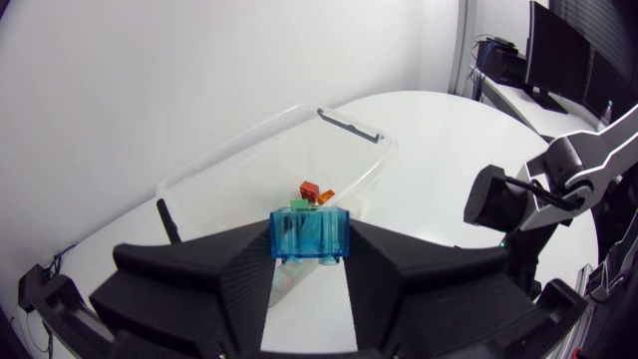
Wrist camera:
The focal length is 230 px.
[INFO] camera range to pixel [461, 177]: 17.3 in.
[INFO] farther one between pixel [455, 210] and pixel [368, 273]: Pixel [455, 210].
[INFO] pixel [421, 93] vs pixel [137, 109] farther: Pixel [421, 93].
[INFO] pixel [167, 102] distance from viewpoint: 16.5 in.
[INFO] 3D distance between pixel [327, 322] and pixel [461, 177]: 16.5 in.
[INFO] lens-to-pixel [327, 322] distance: 10.4 in.
